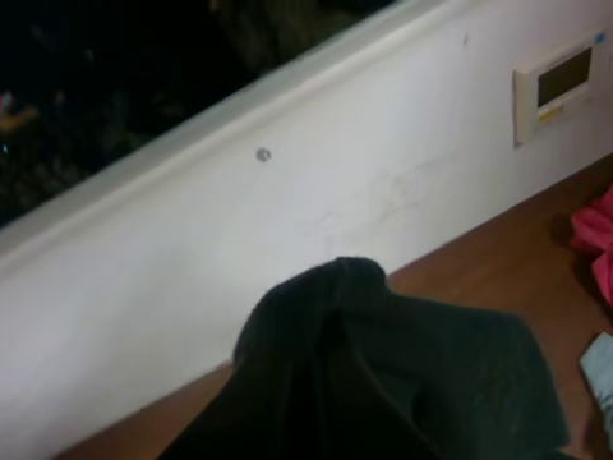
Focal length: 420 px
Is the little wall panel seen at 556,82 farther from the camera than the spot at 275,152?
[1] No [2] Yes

2

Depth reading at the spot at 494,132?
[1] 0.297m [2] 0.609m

2

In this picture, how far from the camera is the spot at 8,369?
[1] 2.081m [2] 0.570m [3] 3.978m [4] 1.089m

2

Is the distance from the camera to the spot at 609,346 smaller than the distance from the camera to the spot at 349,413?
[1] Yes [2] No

2

